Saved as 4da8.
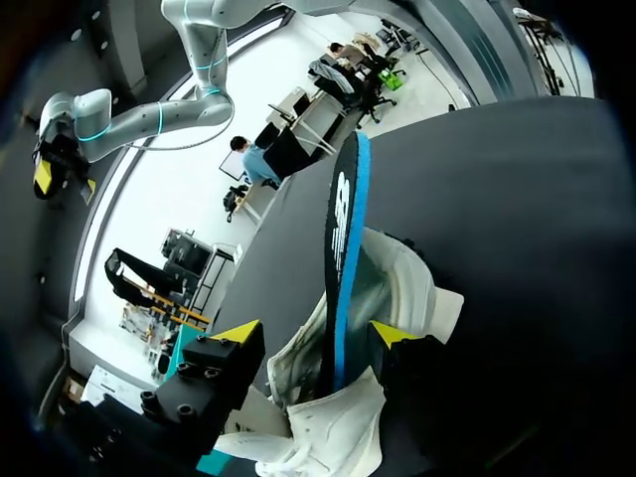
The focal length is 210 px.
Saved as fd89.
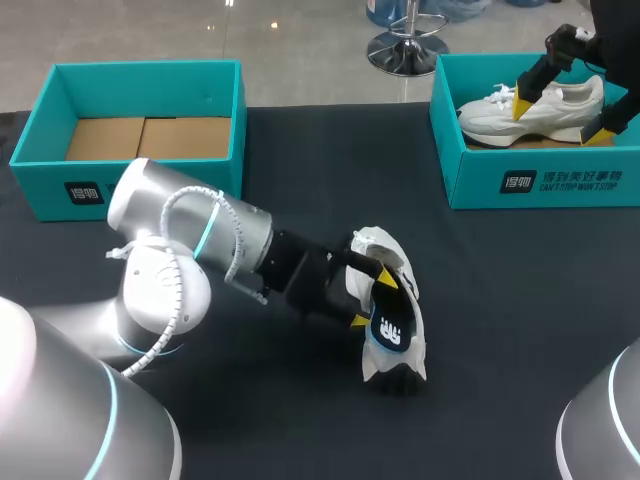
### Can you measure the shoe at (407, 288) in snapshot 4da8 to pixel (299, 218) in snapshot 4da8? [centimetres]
Best guess: 43.4 centimeters.

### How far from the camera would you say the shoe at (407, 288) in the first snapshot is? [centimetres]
11.9 centimeters.

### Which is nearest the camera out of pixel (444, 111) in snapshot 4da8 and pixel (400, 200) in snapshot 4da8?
Pixel (400, 200) in snapshot 4da8 is in front.

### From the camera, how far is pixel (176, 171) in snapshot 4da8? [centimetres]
That's 234.2 centimeters.

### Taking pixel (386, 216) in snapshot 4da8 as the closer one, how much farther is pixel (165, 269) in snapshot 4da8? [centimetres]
Pixel (165, 269) in snapshot 4da8 is 179.3 centimeters farther back.

